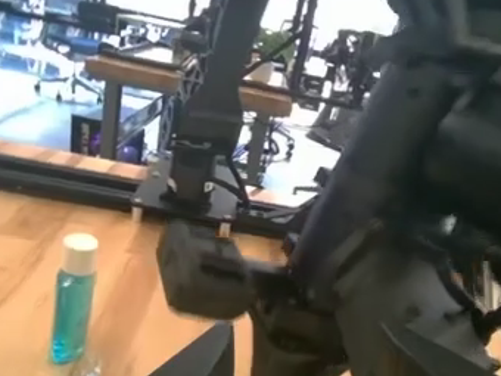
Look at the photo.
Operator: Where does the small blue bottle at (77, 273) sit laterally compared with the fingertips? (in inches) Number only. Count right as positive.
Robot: -5.2
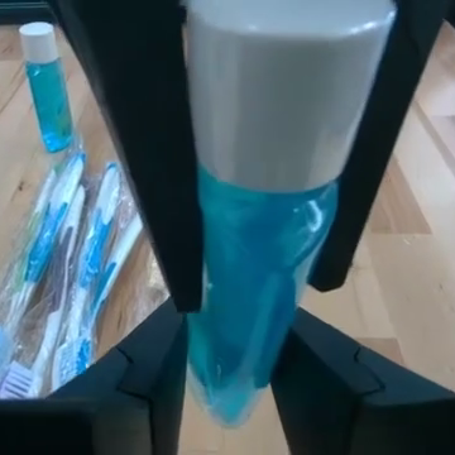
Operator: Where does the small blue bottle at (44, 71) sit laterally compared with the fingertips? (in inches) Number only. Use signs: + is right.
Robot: -4.4
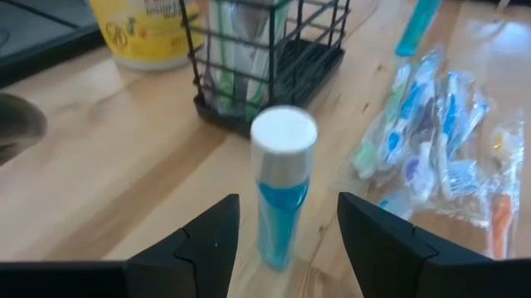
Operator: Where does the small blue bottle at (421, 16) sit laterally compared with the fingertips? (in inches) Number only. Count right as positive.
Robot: 5.9
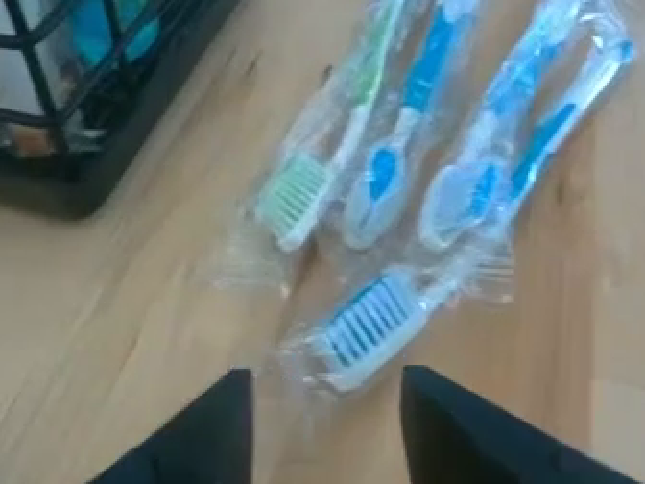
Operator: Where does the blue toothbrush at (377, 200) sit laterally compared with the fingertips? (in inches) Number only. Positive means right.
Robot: 0.7
